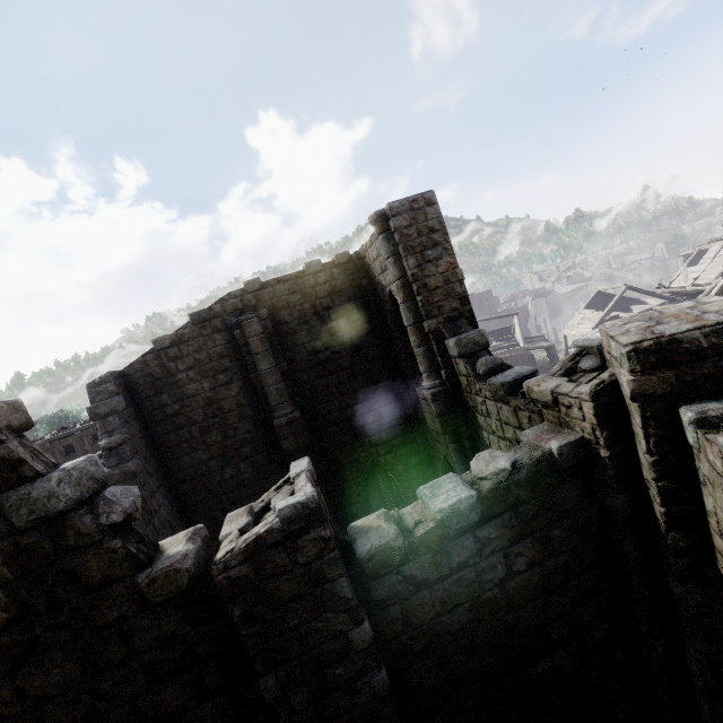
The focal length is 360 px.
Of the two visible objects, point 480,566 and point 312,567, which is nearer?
point 312,567

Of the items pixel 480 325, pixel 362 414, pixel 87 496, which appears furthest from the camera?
pixel 480 325

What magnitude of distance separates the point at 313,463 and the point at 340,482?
1.58 metres

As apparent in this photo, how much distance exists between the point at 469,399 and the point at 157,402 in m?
10.5

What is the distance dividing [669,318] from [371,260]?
9.35m

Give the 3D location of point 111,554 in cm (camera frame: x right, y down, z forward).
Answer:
(-280, 216, 405)

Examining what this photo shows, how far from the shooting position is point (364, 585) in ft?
15.3

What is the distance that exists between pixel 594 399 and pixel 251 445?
11.6 meters

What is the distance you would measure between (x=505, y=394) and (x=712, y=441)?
12.7 feet

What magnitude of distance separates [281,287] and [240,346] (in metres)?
2.62

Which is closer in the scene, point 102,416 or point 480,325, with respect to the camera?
point 102,416

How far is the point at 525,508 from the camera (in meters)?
5.05

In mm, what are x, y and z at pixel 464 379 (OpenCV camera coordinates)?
(2527, 428, 8836)

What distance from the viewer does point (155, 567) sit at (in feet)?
13.6

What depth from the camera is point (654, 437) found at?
4102 millimetres

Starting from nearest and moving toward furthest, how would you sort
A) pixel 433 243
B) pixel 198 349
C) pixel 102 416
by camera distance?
pixel 433 243, pixel 102 416, pixel 198 349

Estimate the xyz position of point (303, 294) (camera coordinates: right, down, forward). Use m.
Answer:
(-2.16, -2.50, 13.45)

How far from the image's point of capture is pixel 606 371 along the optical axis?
4934 millimetres

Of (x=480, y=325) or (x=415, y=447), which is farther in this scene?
(x=480, y=325)

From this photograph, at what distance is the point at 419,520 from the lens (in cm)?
511

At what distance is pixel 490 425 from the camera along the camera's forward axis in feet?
27.6

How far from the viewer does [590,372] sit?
5477 mm

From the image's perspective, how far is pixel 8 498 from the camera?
376 cm
